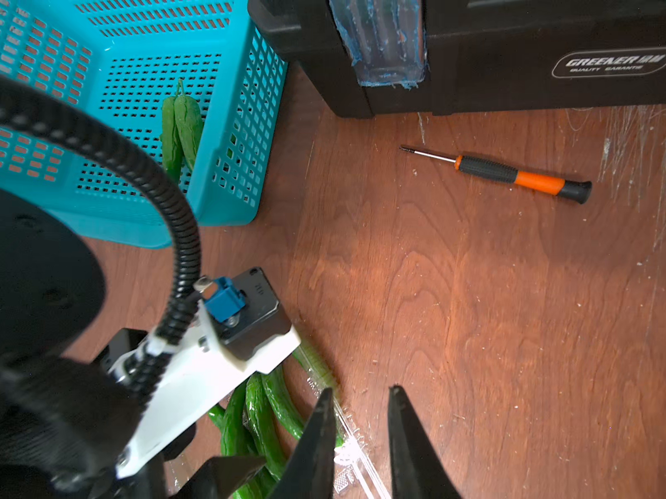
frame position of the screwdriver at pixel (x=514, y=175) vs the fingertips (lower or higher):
higher
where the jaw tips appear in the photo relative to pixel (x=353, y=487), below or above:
above
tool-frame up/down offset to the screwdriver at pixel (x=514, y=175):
up 3.8 cm
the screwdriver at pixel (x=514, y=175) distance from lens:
21.5 cm
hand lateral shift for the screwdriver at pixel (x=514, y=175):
right 11.0 cm
